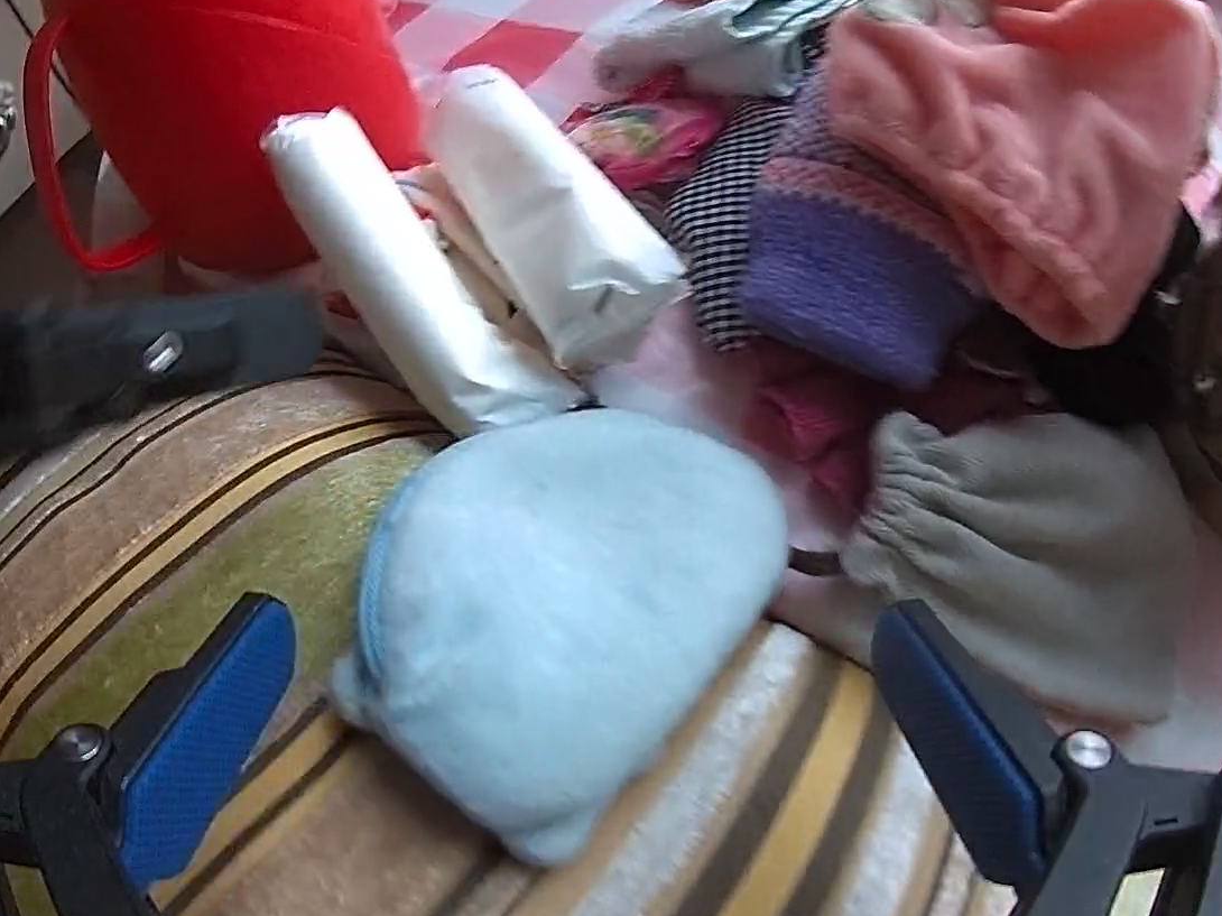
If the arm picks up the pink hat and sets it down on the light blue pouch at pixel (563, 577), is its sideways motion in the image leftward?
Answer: Yes.
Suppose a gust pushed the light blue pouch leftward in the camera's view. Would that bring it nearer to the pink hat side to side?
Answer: No.
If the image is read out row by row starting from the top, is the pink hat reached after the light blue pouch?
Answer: No.
